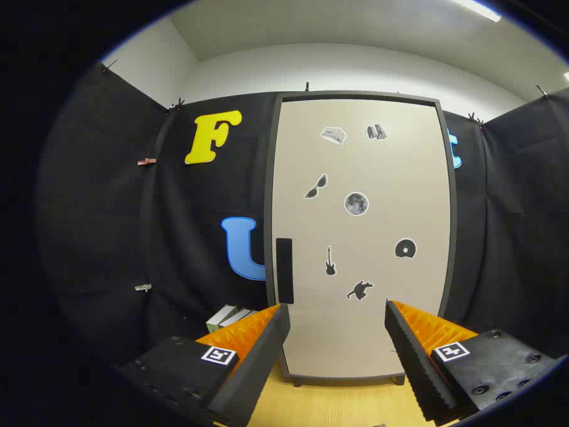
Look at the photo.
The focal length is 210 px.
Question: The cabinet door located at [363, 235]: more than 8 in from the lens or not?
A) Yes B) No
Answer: A)

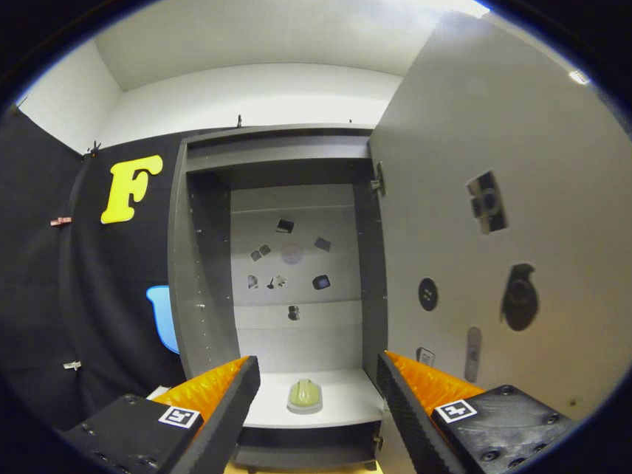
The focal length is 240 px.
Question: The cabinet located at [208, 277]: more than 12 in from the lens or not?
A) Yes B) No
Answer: A)

